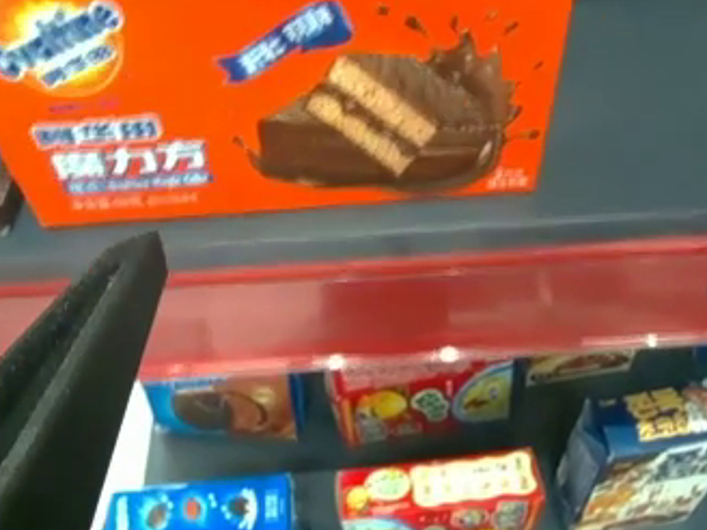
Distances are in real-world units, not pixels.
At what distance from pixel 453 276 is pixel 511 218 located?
0.025 m

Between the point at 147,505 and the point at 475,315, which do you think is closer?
the point at 475,315

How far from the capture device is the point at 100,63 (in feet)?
0.595

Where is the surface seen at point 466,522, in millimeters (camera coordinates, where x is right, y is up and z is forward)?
(78, -176, 471)

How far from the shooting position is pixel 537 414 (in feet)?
1.870

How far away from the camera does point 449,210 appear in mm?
217

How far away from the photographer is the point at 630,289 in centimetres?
21.3

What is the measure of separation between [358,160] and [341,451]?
395mm

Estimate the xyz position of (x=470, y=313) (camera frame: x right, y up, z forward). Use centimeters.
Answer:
(3.6, -1.5, 21.4)

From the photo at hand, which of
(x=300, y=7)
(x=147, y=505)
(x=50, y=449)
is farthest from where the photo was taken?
(x=147, y=505)

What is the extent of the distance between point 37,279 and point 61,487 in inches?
5.68

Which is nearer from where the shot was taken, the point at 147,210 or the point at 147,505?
the point at 147,210

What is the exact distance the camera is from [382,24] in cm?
17.7

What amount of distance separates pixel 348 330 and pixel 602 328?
0.079m

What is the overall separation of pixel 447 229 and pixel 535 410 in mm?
403

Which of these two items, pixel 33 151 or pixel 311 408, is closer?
pixel 33 151

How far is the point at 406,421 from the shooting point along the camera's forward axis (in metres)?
0.541

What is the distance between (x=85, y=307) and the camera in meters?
0.106

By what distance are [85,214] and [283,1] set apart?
3.63 inches

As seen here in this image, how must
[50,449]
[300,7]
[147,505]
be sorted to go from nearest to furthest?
1. [50,449]
2. [300,7]
3. [147,505]

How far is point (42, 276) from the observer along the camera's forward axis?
0.713ft

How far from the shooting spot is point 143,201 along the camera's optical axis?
0.216 m

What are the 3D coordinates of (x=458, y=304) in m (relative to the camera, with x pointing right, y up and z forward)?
(0.032, -0.012, 0.213)
